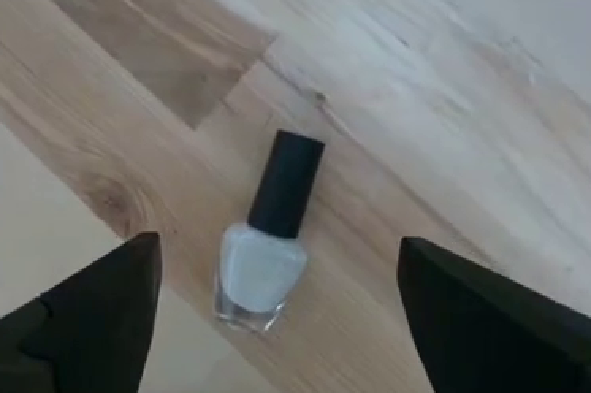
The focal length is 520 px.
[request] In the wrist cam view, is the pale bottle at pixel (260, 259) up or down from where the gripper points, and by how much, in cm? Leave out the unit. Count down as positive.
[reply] 2
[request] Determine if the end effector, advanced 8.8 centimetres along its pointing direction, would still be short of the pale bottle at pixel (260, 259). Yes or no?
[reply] no
